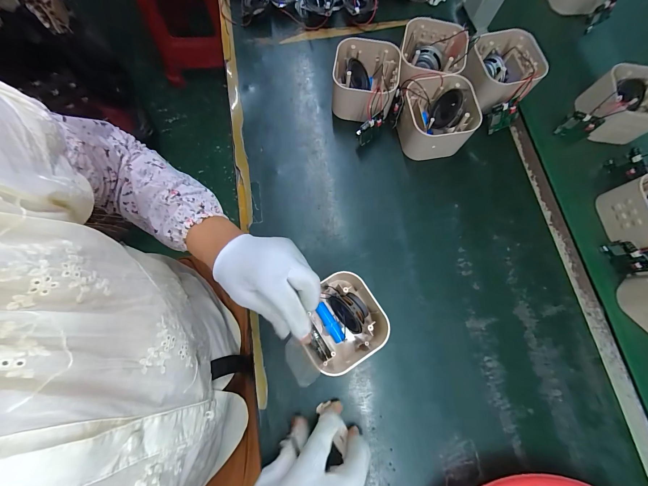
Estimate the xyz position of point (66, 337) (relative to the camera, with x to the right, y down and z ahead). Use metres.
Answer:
(-0.159, 0.058, 0.169)

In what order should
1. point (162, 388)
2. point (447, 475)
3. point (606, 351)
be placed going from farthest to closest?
point (606, 351)
point (447, 475)
point (162, 388)

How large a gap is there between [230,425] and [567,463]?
1.323 ft

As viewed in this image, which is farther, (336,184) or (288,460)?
(336,184)

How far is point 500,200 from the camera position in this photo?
0.379 metres

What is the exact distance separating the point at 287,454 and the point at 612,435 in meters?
0.359

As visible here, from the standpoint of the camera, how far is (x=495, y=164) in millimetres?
392

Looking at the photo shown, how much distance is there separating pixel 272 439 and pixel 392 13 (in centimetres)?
67.1

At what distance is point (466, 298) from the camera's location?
1.140 ft

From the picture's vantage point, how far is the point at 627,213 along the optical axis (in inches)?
14.07

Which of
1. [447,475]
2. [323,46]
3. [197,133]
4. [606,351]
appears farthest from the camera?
[197,133]

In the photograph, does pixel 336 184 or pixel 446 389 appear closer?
pixel 446 389

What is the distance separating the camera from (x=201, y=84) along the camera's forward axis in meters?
1.336

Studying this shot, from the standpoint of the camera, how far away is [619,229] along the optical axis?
0.365m

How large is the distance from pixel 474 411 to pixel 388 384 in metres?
0.101

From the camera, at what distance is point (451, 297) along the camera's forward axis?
34.9 centimetres

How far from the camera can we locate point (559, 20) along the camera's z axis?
0.491 metres

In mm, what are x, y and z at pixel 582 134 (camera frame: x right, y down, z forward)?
(387, -163, 411)

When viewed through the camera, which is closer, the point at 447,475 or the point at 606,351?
the point at 447,475

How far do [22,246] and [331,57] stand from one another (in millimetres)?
445

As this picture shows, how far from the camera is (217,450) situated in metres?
0.370

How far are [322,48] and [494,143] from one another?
0.309 m

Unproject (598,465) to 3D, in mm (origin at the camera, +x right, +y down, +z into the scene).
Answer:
(296, 240, 296)
